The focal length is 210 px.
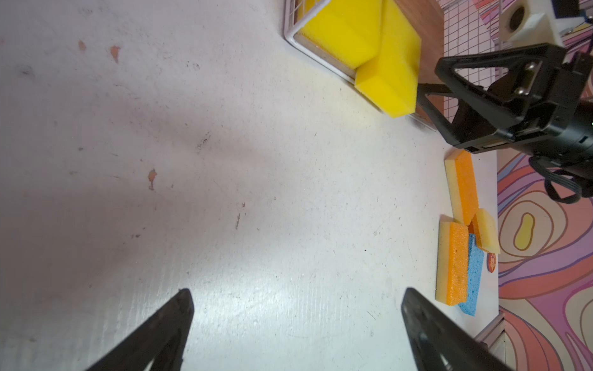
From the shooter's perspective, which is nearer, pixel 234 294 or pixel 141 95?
pixel 141 95

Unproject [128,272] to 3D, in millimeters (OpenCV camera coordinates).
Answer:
(-89, 43, 114)

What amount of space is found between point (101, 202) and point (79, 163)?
2.0 cm

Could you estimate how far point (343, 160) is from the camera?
0.214m

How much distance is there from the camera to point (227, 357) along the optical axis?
0.472 ft

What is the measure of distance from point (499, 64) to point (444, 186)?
220 mm

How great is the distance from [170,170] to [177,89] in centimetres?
4.6

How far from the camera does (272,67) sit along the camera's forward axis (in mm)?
167

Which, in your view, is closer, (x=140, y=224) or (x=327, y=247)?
(x=140, y=224)

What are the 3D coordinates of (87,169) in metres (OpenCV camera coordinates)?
(-0.103, -0.008, 0.105)

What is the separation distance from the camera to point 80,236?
0.103m

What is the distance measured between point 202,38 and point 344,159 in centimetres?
15.0

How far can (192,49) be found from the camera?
13.3 cm

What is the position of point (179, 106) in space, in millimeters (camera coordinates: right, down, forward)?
(-71, -45, 129)

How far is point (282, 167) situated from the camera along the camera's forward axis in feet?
0.562

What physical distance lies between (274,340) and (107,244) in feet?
0.417

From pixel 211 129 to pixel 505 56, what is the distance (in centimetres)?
25.3

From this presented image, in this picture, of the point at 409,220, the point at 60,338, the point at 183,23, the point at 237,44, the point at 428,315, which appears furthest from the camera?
the point at 409,220

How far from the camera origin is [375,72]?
190mm

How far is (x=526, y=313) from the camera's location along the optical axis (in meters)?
0.557

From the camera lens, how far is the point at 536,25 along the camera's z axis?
0.202m

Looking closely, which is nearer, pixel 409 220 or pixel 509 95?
pixel 509 95

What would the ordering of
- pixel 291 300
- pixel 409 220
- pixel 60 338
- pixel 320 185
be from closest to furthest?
pixel 60 338 < pixel 291 300 < pixel 320 185 < pixel 409 220
